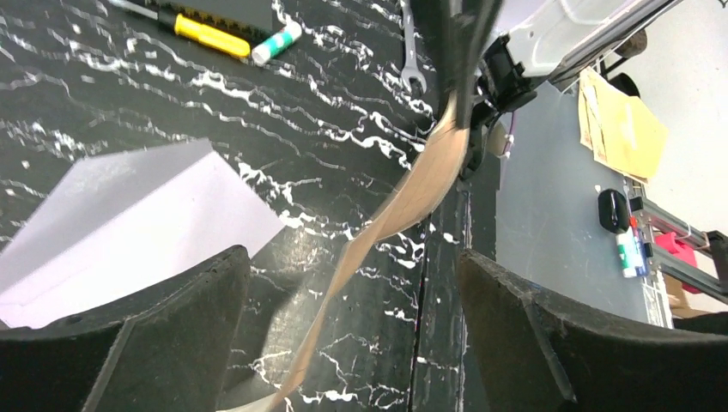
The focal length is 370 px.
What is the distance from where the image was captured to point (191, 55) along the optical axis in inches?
16.64

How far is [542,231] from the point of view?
61.6 centimetres

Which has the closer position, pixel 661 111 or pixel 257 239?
pixel 257 239

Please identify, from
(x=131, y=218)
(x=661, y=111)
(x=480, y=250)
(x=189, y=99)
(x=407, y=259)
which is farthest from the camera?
(x=661, y=111)

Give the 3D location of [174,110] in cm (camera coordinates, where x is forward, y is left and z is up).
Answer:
(39.1, 19.4, 10.5)

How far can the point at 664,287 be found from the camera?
74.1cm

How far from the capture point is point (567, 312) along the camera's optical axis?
83 millimetres

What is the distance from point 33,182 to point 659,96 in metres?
3.12

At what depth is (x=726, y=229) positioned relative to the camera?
1.86 m

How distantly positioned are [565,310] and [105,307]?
10.5cm

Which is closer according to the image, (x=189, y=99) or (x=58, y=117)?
(x=58, y=117)

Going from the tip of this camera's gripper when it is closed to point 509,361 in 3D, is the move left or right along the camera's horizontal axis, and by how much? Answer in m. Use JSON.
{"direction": "right", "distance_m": 0.043}

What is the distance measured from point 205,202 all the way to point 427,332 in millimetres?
293

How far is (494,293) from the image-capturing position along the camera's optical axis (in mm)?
108

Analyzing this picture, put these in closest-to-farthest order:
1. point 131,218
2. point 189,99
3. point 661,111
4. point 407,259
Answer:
point 131,218
point 189,99
point 407,259
point 661,111

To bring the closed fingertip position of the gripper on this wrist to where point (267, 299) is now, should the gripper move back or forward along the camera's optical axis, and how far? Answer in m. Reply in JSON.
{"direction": "forward", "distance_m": 0.220}

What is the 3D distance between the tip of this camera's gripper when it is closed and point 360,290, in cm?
28.2

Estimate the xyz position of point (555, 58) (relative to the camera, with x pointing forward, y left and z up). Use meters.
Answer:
(0.461, -0.249, 0.189)

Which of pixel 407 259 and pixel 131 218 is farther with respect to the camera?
pixel 407 259

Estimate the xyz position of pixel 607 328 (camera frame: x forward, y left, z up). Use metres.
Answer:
(0.071, -0.048, -0.023)

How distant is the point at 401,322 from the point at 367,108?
29.0 cm

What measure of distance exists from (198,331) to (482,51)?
174 millimetres

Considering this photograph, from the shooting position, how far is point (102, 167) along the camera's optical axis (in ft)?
1.06

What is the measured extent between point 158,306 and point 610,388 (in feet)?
0.30

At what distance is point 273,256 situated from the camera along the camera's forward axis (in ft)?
1.27

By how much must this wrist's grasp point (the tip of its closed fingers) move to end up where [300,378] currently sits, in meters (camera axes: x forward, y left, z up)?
(0.200, 0.051, -0.141)

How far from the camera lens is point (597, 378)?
63 mm
